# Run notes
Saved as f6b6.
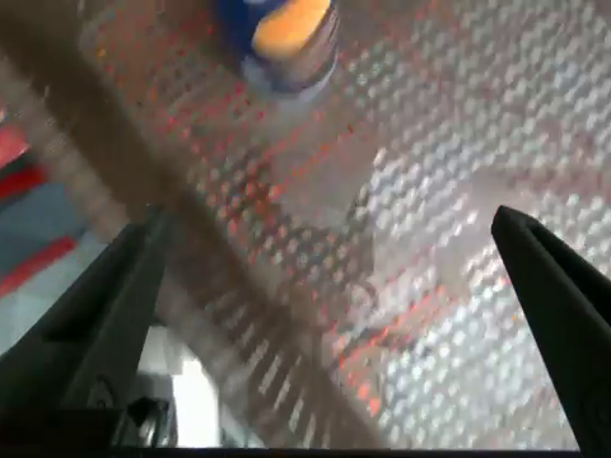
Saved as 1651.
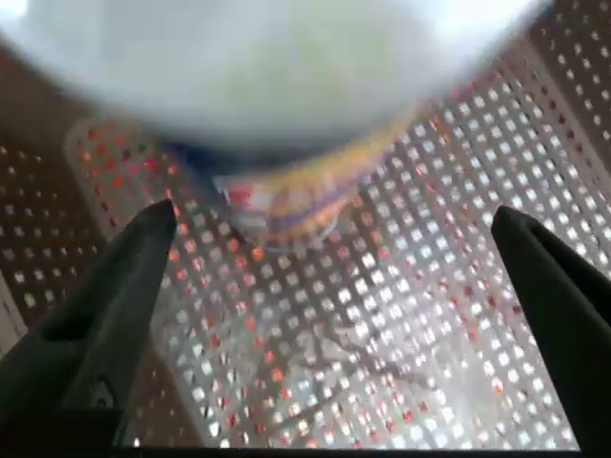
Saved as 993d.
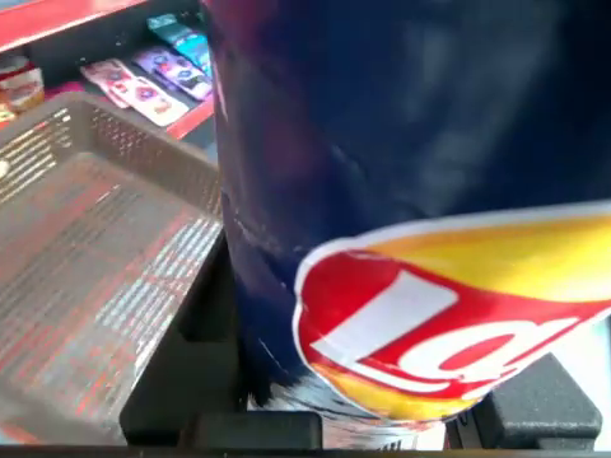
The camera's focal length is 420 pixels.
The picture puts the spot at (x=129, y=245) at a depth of 52.3 cm.
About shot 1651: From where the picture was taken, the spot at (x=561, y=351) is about 9.2 cm away.
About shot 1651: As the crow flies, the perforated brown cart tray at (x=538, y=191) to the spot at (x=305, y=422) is 20.5 cm.
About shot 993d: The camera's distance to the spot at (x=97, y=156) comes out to 56.3 cm.
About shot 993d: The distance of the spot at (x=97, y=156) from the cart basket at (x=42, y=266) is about 16.9 cm.
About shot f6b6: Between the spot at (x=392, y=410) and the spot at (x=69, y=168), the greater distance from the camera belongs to the spot at (x=392, y=410).
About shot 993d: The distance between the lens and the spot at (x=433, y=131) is 3.9 cm.
